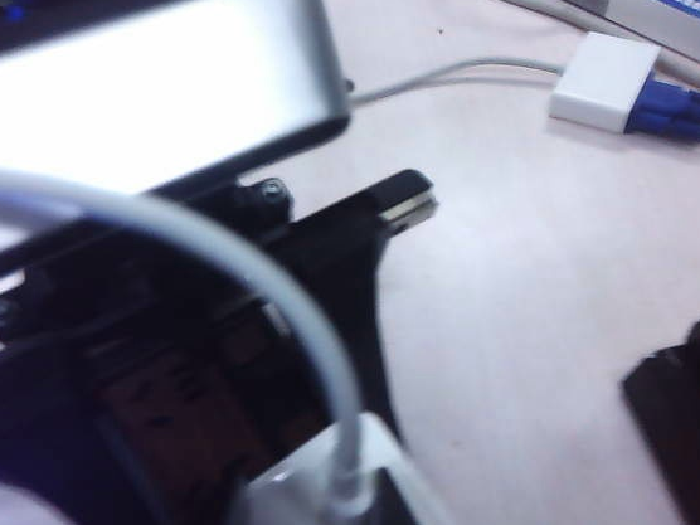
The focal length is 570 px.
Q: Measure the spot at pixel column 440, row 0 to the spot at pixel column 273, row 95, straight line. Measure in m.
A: about 0.349 m
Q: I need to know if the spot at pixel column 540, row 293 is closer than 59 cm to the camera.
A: yes
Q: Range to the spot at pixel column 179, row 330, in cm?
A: about 14.7 cm
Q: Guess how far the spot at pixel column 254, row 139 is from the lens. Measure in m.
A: about 0.079 m
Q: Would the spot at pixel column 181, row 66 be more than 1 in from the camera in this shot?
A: yes
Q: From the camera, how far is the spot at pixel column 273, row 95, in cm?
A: about 8.0 cm
